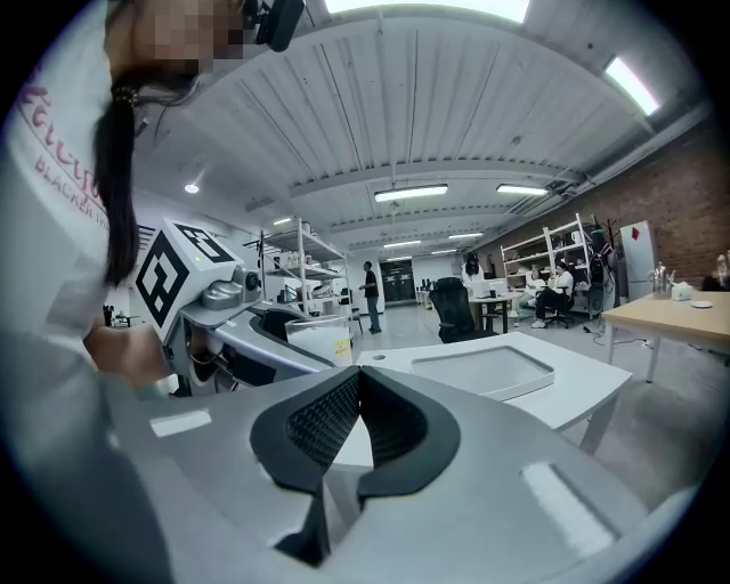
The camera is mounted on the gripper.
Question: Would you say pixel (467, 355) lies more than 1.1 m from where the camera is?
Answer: No

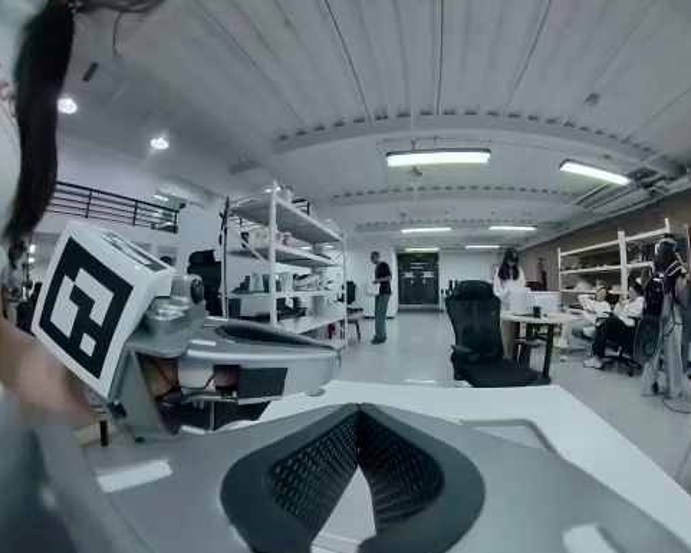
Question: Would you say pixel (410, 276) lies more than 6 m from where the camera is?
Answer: No

